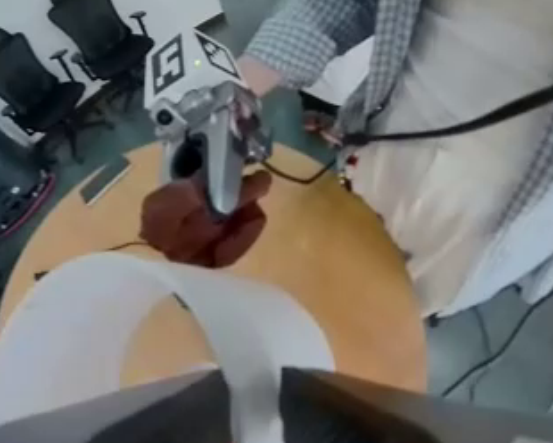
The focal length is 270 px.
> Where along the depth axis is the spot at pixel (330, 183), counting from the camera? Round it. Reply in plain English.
The depth of the spot at pixel (330, 183) is 0.5 m.
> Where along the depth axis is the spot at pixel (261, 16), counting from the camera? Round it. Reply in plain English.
The depth of the spot at pixel (261, 16) is 2.3 m.
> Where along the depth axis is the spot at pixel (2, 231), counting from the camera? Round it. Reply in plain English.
The depth of the spot at pixel (2, 231) is 1.4 m.
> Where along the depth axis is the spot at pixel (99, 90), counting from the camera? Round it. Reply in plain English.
The depth of the spot at pixel (99, 90) is 2.0 m.
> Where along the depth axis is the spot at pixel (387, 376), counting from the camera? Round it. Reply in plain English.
The depth of the spot at pixel (387, 376) is 0.4 m.
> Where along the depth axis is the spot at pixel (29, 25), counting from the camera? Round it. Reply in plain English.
The depth of the spot at pixel (29, 25) is 1.3 m.
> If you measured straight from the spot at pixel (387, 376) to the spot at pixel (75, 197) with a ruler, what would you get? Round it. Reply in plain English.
distance from the spot at pixel (387, 376) to the spot at pixel (75, 197) is roughly 0.8 m
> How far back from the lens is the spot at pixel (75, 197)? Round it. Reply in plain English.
The distance from the camera to the spot at pixel (75, 197) is 0.6 m.
